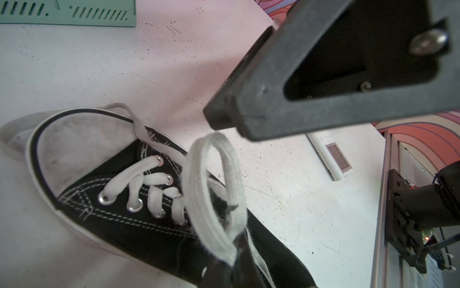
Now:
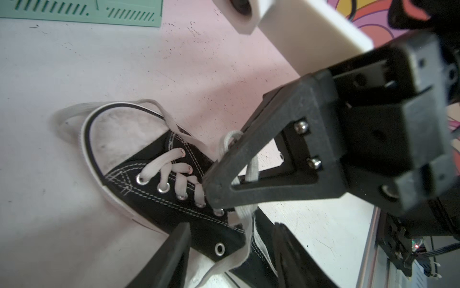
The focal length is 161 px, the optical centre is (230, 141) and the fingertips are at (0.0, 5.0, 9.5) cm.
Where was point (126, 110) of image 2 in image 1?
[87, 116]
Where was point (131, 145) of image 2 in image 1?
[91, 157]
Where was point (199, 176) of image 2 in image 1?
[180, 187]
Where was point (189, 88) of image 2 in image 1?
[170, 89]
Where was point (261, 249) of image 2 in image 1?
[259, 265]
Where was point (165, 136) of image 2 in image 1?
[137, 143]
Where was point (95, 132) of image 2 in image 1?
[44, 145]
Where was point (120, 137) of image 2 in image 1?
[77, 149]
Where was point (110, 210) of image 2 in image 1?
[71, 239]
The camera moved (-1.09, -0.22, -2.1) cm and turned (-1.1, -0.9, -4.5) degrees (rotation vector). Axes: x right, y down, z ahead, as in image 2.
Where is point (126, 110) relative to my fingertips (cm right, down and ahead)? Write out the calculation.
Match in image 1: (87, 116)
Lens distortion: small
With the camera's turn undone = (87, 116) rotated by (1.1, 0.9, 4.5) degrees = (93, 102)
Parallax in x = 93 - 126 = -33 px
Pixels from centre = 93 - 230 = -137 px
Depth = (focal length * move right - pixels from centre * move ahead) / parallax = (161 * (-1.09) - (-137) * (-2.1)) / (-33) = (-175.49 - 287.7) / (-33) = -463.19 / (-33) = 14.0 cm
Right of the camera = (x - centre x) * depth / focal length = (126 - 230) * 14.0 / 161 = -9.0 cm
Down from the camera = (y - centre y) * depth / focal length = (110 - 141) * 14.0 / 161 = -2.7 cm
From the fingertips = (right, down, depth) - fingertips = (-9.0, -2.7, 14.0) - (0.0, 5.0, 9.5) = (-9.0, -7.7, 4.5) cm
Would the fingertips close on that exact spot? no
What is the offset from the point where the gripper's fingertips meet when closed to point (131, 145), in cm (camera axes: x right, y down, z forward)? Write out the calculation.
Match in image 1: (91, 157)
Lens distortion: small
With the camera's turn undone = (91, 157) rotated by (1.1, 0.9, 4.5) degrees = (95, 143)
Parallax in x = 95 - 131 = -36 px
Pixels from centre = 95 - 230 = -135 px
Depth = (focal length * move right - pixels from centre * move ahead) / parallax = (161 * (-1.09) - (-135) * (-2.1)) / (-36) = (-175.49 - 283.5) / (-36) = -458.99 / (-36) = 12.7 cm
Right of the camera = (x - centre x) * depth / focal length = (131 - 230) * 12.7 / 161 = -7.8 cm
Down from the camera = (y - centre y) * depth / focal length = (145 - 141) * 12.7 / 161 = 0.3 cm
From the fingertips = (right, down, depth) - fingertips = (-7.8, 0.3, 12.7) - (0.0, 5.0, 9.5) = (-7.8, -4.7, 3.2) cm
Would the fingertips close on that exact spot? no
